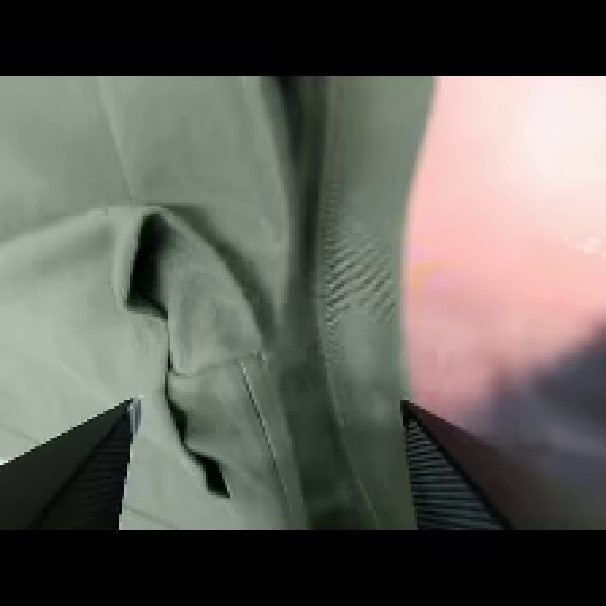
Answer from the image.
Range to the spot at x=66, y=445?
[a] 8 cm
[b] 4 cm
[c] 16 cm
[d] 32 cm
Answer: [c] 16 cm
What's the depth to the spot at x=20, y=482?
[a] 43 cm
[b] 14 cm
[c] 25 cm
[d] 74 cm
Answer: [b] 14 cm
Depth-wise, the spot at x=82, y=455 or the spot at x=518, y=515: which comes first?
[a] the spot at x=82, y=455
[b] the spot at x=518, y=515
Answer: [b] the spot at x=518, y=515
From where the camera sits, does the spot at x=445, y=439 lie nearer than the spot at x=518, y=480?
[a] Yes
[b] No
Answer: [b] No
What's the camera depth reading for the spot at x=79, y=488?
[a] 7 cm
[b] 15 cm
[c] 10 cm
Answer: [b] 15 cm
